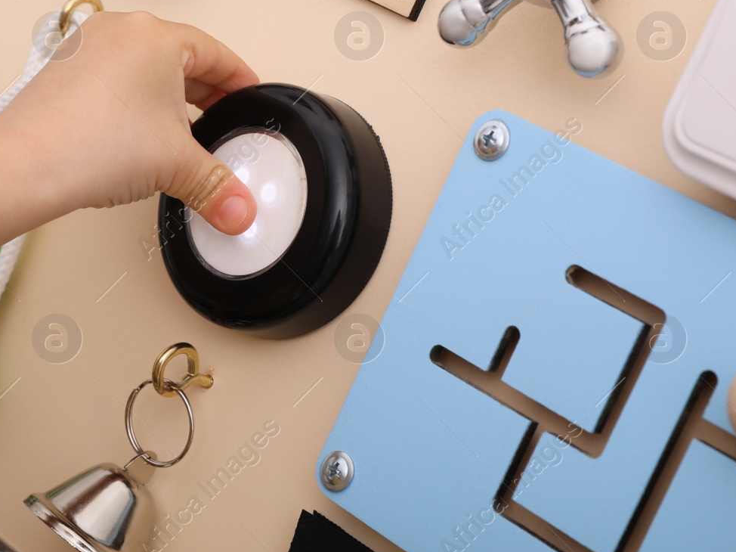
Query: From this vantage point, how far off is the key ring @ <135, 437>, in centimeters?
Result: 34.7 cm
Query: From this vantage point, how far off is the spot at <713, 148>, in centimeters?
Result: 27.9 cm
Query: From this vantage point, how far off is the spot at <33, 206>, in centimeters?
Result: 30.1 cm
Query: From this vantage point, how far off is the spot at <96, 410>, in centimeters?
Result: 35.8 cm
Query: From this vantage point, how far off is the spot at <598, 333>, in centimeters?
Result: 29.6 cm
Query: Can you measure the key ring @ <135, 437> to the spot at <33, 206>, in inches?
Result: 3.4 in
